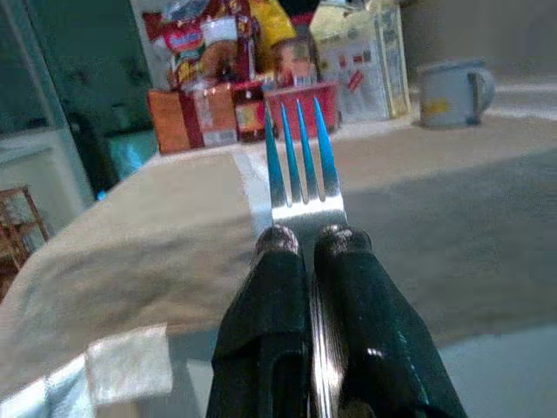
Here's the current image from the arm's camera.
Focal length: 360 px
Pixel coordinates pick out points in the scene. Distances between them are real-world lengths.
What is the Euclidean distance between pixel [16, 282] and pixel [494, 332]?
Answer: roughly 0.458 m
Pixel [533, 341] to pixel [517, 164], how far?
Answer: roughly 0.229 m
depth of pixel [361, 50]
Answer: roughly 0.593 m
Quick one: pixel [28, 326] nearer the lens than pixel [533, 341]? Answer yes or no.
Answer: yes
